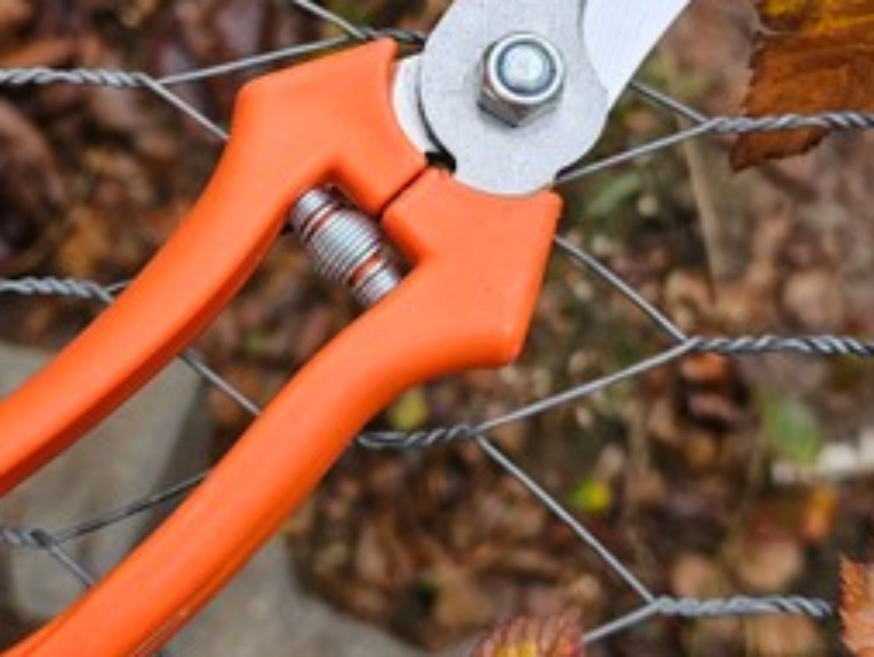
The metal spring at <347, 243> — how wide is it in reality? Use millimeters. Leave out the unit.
11

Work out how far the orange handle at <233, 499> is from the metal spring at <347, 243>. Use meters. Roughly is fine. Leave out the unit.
0.04

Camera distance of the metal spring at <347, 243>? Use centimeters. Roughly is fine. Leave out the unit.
43

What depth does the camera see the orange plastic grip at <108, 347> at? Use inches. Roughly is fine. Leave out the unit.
16

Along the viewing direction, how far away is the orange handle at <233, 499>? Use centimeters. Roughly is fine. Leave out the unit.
41

